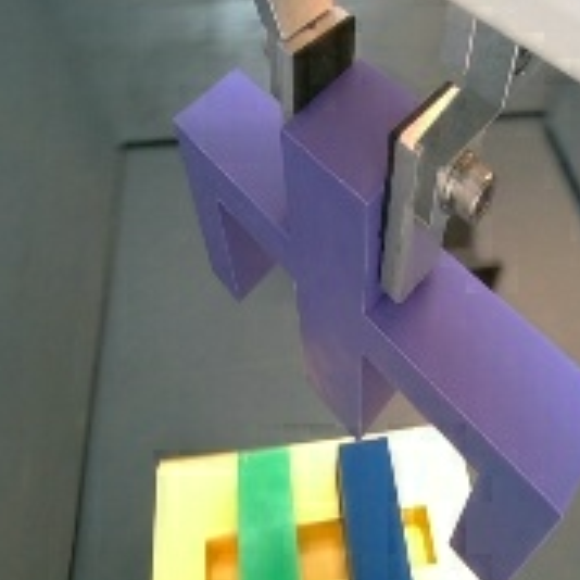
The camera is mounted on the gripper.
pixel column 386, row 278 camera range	13.8 cm.
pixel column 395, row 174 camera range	11.7 cm.
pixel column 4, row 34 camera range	56.1 cm.
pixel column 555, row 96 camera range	66.6 cm.
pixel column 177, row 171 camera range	62.8 cm.
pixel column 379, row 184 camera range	12.4 cm.
